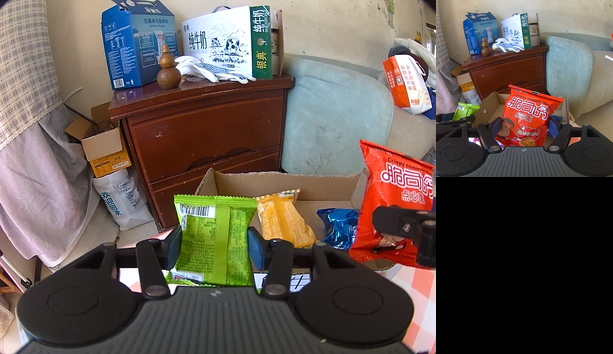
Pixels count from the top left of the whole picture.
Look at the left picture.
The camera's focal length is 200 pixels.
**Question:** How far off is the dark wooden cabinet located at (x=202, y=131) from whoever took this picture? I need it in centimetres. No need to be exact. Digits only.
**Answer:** 49

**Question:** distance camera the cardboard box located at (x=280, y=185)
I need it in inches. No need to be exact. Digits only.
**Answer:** 14

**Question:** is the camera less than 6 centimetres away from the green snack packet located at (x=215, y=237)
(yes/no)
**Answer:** no

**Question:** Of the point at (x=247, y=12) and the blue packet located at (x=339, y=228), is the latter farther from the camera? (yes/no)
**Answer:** no

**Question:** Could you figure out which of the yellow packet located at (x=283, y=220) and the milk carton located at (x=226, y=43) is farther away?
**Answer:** milk carton

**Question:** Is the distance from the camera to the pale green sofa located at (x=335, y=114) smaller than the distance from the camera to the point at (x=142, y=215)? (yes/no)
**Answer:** yes

